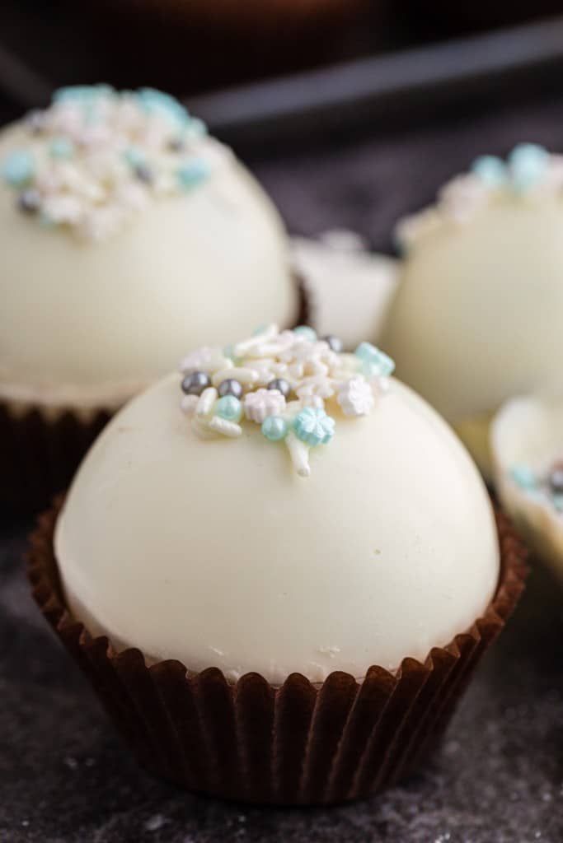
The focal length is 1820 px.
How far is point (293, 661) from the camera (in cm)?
24.5
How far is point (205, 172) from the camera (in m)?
0.324
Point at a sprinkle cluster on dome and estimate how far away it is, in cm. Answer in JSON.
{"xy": [283, 387], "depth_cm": 25.3}
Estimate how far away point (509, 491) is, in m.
0.298
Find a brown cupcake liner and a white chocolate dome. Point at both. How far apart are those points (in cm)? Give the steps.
Brown cupcake liner: at (278, 718), depth ≈ 24.9 cm
White chocolate dome: at (278, 540), depth ≈ 24.4 cm
Gap in the image plane ≈ 2.5 cm
Depth gap = 24.9 − 24.4 = 0.5 cm
Distance = √(gap in the image plane² + depth gap²) = √(2.5² + 0.5²) = 2.5 cm
